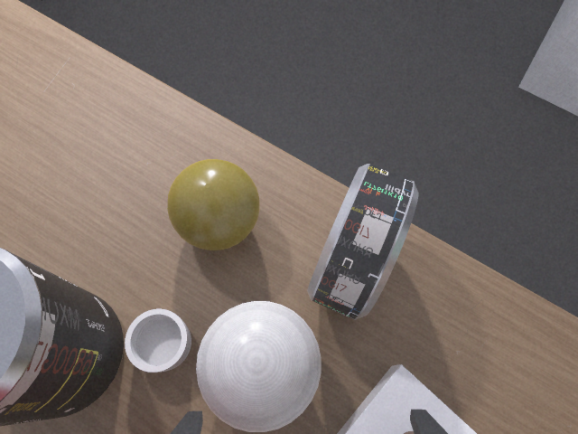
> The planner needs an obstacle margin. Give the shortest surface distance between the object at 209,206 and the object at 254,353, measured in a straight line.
About 3.8 cm.
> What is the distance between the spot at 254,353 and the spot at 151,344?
About 9.0 cm.
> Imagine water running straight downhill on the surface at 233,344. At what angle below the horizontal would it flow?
About 23°.
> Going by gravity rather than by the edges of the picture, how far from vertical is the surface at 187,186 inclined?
About 65°.
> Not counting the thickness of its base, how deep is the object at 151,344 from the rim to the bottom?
About 1.6 cm.
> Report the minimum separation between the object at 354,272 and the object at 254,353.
About 1.1 cm.
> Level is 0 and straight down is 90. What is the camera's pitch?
About 69°.
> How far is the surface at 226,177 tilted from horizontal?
About 25°.
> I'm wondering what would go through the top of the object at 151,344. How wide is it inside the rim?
About 2.9 cm.
